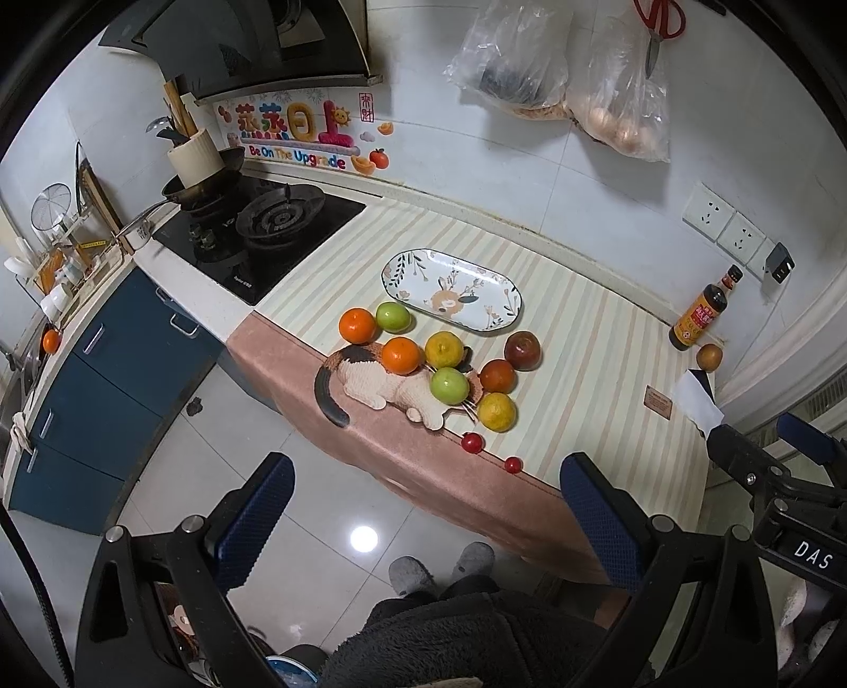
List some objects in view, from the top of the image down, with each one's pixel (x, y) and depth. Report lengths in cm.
- small red fruit: [378, 156], 72.2 cm
- black frying pan: [174, 191], 72.4 cm
- black gas stove: [246, 237], 66.7 cm
- white patterned plate: [452, 289], 63.3 cm
- green apple: [392, 317], 54.8 cm
- orange fruit: [358, 326], 53.8 cm
- yellow lemon: [443, 349], 51.0 cm
- brown round fruit: [522, 350], 51.5 cm
- orange fruit: [401, 355], 51.4 cm
- brown round fruit: [496, 375], 49.3 cm
- green apple: [449, 386], 48.1 cm
- yellow lemon: [496, 411], 46.3 cm
- small red fruit: [471, 442], 46.7 cm
- small red fruit: [513, 465], 45.4 cm

